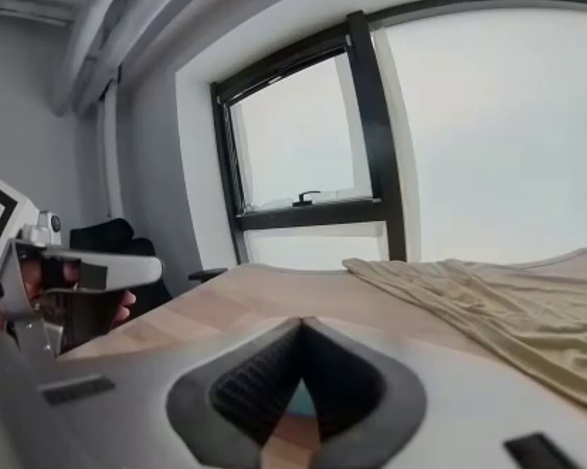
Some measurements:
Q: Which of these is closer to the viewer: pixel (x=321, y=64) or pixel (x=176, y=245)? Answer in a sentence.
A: That would be pixel (x=321, y=64).
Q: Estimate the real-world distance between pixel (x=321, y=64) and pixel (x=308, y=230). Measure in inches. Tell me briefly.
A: About 34.5 inches, straight-line.
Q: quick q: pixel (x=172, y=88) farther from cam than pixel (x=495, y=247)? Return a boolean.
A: true
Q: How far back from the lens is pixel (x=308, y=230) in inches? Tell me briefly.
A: 45.2 inches or so.
